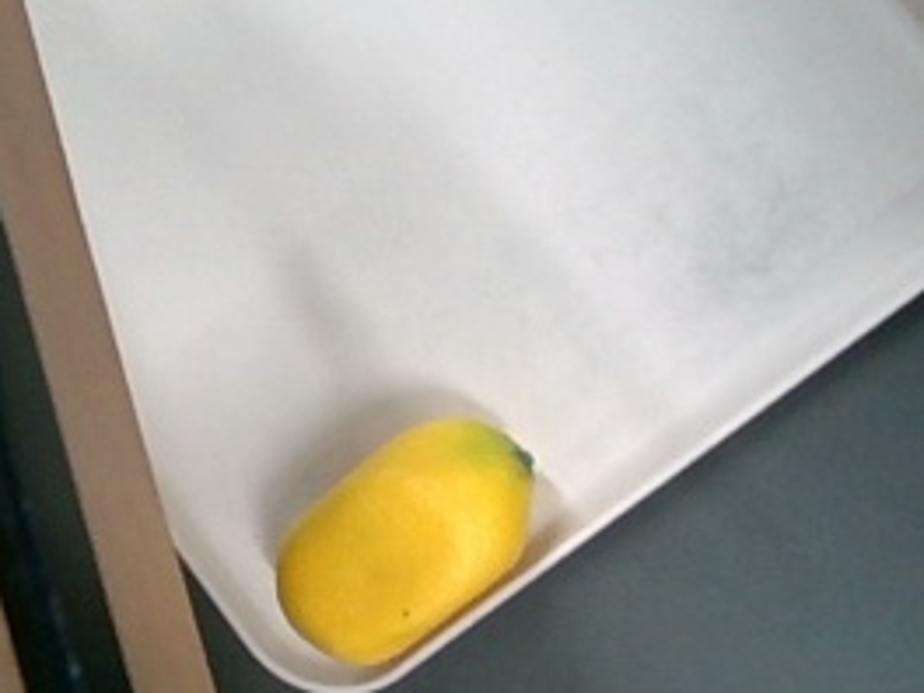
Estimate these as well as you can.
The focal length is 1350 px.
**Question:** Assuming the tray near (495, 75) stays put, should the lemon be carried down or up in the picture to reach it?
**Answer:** up

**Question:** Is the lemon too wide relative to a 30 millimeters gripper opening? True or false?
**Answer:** true

